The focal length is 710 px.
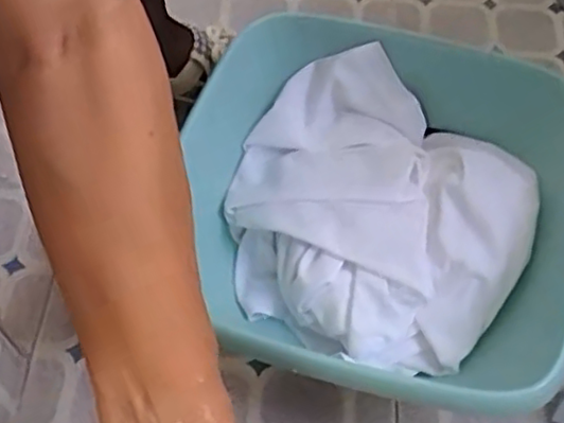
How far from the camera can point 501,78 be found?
24.78 inches

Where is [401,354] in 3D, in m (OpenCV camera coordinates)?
(0.097, 0.116, 0.573)

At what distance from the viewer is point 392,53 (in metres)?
0.66

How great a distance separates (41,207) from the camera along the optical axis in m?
0.34

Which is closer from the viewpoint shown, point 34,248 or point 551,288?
point 551,288

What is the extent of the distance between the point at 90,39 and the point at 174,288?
0.12 metres

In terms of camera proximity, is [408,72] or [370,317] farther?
[408,72]

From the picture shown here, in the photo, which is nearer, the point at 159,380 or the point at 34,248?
the point at 159,380

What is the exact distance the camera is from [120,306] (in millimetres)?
325

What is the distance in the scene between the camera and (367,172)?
2.076 ft

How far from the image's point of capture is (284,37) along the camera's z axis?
2.204 ft

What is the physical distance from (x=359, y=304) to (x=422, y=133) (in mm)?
197

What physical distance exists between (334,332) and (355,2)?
16.76 inches

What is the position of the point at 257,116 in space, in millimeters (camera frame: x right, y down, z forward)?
(-23, -90, 670)

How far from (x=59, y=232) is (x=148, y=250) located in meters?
0.04

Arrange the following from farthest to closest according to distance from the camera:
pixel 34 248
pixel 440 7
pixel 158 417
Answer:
1. pixel 440 7
2. pixel 34 248
3. pixel 158 417

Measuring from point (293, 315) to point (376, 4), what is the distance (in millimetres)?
420

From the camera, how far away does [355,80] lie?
0.66m

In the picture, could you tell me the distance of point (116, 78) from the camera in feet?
1.07

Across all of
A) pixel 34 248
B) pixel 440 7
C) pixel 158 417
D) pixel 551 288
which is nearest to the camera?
pixel 158 417

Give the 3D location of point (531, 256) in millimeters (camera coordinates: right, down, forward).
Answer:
(205, 37, 579)

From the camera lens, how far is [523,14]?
32.55 inches

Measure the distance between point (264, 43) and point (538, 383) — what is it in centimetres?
38.9
